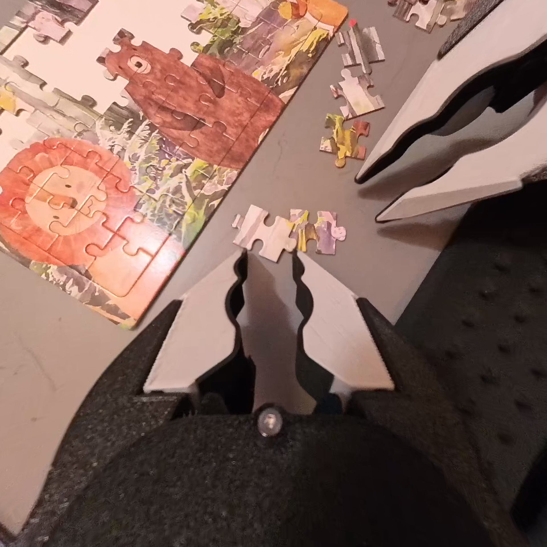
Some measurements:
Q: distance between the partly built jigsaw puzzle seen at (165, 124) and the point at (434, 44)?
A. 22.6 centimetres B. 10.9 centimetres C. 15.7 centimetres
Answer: A
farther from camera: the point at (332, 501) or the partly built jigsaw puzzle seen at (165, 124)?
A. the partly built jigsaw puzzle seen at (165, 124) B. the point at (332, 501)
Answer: A
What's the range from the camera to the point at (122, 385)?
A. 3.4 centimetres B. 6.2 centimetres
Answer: B
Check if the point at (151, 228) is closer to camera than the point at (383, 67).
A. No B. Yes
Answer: B
